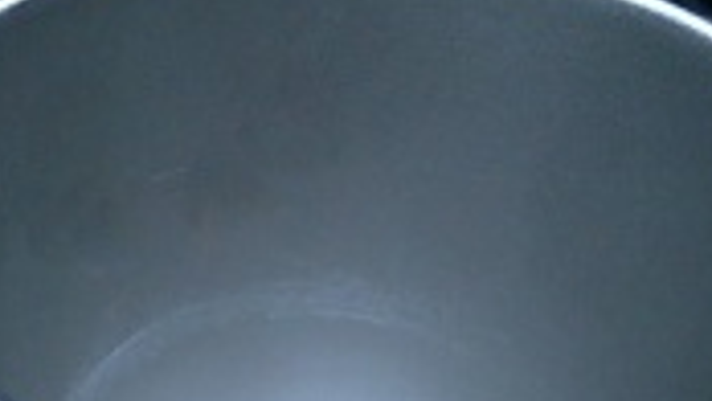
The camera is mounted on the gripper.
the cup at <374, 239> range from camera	4.8 inches.
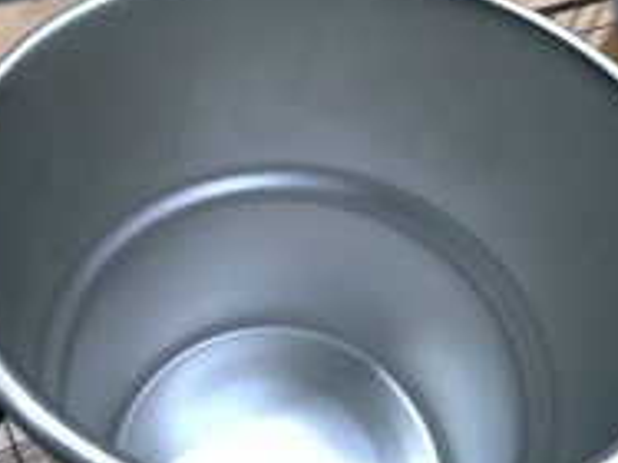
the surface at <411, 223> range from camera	4.2 inches.
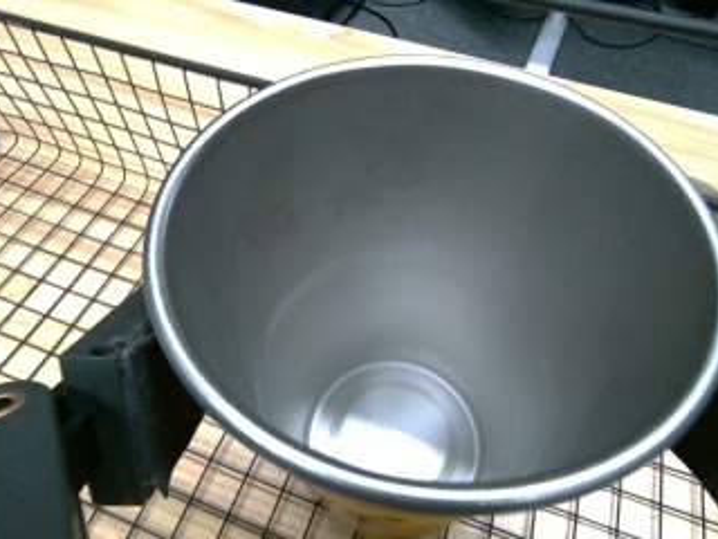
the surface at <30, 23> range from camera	7.2 inches.
